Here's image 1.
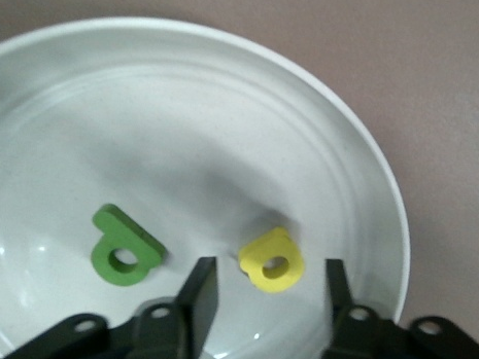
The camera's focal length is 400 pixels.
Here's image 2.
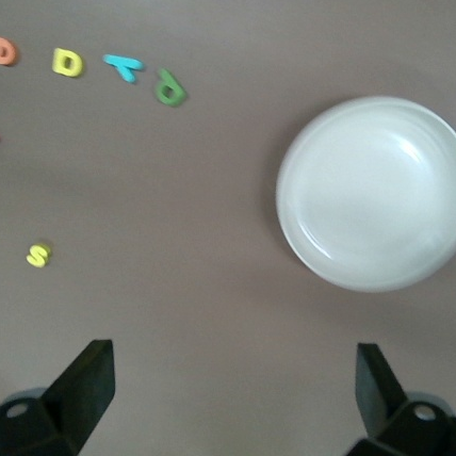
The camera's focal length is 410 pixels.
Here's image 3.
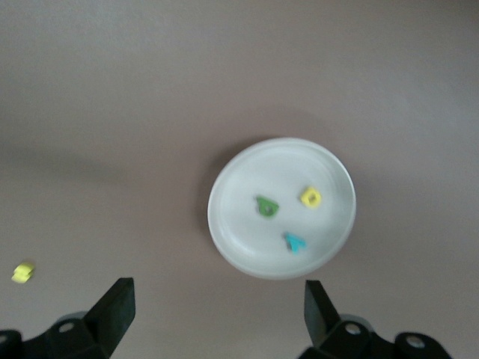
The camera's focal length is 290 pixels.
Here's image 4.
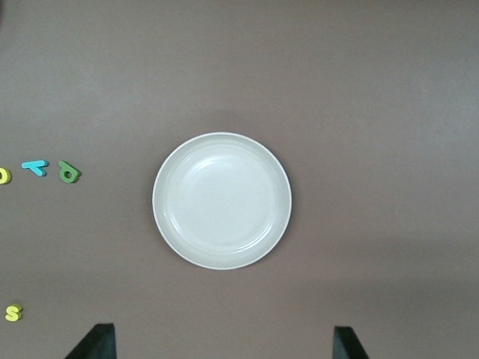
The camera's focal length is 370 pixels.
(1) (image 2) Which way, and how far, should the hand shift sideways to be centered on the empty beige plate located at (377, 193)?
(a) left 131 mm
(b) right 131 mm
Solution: (b) right 131 mm
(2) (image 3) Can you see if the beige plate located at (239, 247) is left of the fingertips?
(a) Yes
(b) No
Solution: (b) No
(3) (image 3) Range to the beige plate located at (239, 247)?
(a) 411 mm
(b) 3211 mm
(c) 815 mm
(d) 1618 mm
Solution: (a) 411 mm
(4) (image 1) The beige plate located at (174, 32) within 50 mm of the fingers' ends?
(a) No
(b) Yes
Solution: (a) No
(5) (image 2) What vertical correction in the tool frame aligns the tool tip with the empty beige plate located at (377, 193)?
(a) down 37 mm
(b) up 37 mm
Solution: (b) up 37 mm
